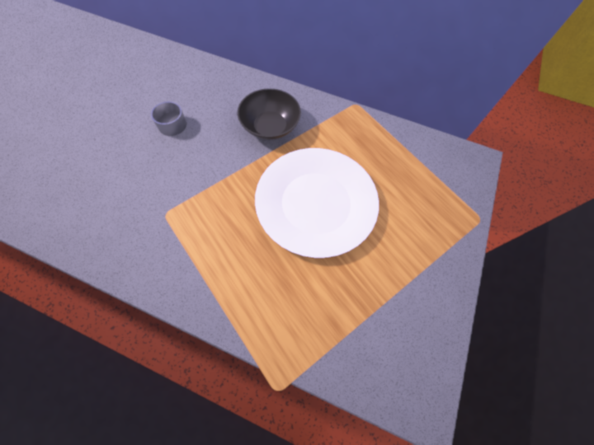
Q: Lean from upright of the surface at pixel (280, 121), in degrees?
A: 90
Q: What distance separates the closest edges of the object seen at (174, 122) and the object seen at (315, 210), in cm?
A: 19.7
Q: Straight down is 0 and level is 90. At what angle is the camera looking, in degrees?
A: 24
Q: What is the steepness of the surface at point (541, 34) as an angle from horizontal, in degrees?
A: 90
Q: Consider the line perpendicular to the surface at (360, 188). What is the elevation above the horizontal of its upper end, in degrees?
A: 71
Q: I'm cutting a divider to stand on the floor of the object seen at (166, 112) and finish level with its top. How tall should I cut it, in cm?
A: 2.5
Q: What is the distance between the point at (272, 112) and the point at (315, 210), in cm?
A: 23.8
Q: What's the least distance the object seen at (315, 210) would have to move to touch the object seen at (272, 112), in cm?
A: 3.5
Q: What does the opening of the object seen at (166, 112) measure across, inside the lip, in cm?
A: 5.2
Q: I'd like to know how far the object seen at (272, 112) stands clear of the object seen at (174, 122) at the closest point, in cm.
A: 10.6
